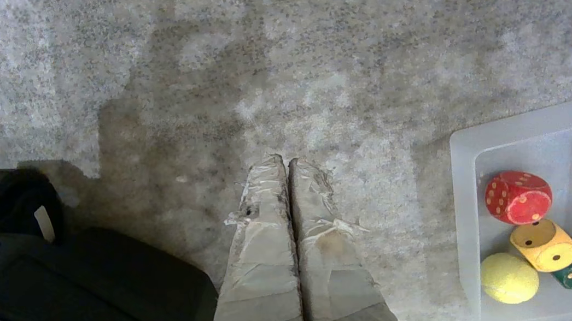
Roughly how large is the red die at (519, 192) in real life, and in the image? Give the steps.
Real size ≈ 6.3 cm
Edge pixels: (510, 223), (526, 172)
Size in the image = sqrt((526 - 510)^2 + (223 - 172)^2) = 53 px
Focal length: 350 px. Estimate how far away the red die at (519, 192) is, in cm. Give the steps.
Distance = focal length * real size / size in the image = 350 * 6.3 / 53 = 41.6 cm
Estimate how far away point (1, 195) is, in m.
0.39
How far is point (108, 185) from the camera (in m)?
0.47
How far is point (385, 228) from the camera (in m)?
0.48
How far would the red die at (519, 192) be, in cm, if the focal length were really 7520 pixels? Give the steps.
Distance = focal length * real size / size in the image = 7520 * 6.3 / 53 = 893.9 cm
